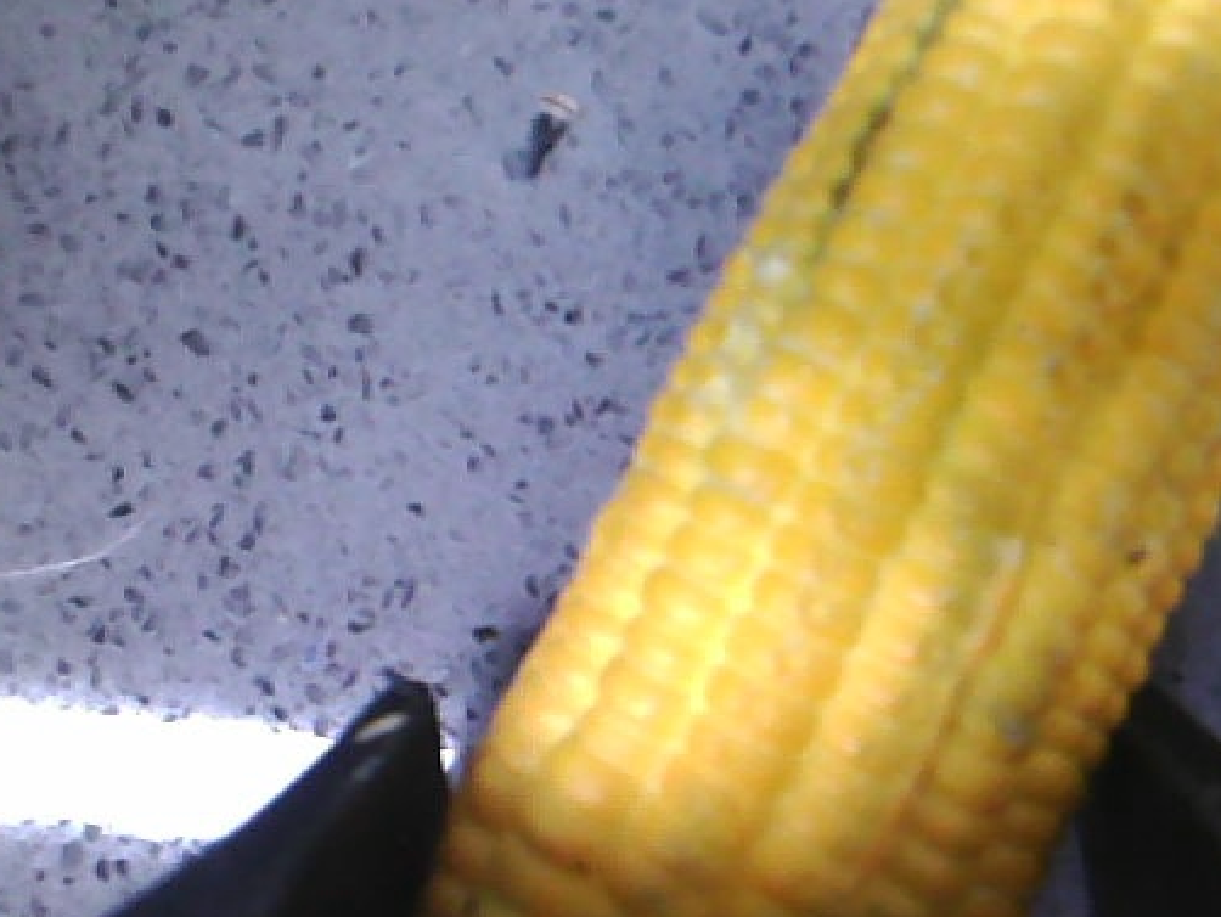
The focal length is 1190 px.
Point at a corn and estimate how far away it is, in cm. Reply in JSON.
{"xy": [811, 706], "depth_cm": 8.6}
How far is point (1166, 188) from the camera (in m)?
0.097
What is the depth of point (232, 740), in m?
0.137
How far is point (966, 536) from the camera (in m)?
0.088
